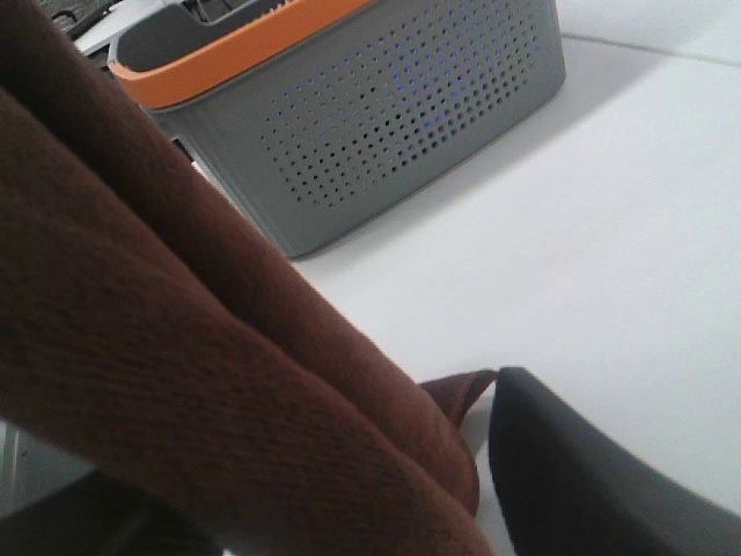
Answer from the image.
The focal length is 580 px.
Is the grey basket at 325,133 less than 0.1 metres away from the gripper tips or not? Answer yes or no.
no
